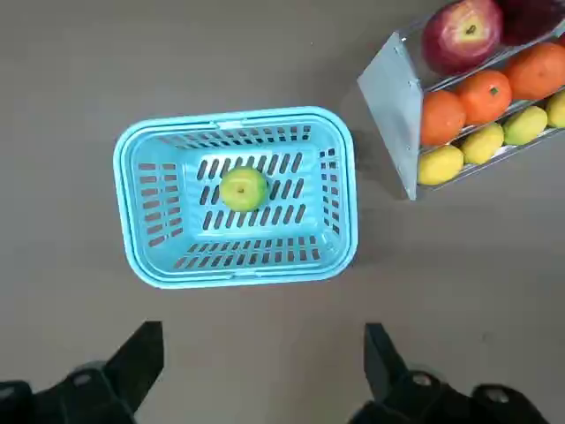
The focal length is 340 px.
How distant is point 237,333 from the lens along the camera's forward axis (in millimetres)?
678

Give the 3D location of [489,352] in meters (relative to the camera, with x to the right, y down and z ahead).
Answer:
(0.407, 0.269, 0.672)

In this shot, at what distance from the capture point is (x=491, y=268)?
0.649 metres

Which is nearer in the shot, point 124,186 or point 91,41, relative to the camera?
point 124,186

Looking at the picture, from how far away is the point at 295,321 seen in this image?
0.671m

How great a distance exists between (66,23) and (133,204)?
396 millimetres

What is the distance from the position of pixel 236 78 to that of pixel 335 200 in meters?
0.289

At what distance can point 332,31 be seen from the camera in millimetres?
596

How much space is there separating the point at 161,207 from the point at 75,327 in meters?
0.352

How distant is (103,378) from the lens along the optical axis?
0.098m

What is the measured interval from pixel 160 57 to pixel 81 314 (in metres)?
0.517

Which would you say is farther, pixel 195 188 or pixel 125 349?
pixel 195 188

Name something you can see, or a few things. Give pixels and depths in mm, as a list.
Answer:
- green apple [244,189]: 568 mm

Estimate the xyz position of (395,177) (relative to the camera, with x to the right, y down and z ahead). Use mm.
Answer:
(206, -72, 630)

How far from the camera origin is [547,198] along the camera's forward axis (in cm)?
62.9

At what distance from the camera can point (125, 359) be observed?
109 millimetres

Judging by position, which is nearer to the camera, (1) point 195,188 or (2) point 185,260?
(2) point 185,260

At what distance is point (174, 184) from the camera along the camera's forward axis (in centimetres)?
60.2
